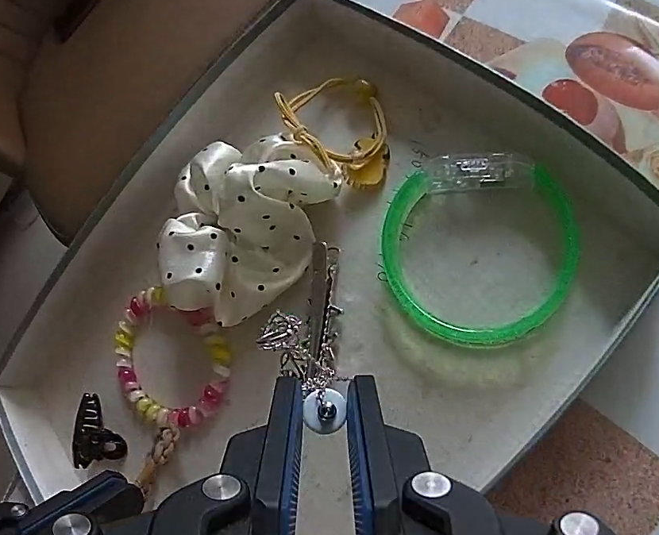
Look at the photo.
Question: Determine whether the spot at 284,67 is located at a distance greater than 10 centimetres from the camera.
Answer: yes

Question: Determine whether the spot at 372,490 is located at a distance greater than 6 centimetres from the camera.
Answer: yes

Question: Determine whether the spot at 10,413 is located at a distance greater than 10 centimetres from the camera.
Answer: yes

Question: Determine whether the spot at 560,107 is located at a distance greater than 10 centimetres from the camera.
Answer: yes

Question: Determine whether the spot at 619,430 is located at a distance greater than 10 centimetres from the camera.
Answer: yes

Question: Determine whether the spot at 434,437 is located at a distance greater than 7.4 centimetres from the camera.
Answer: yes

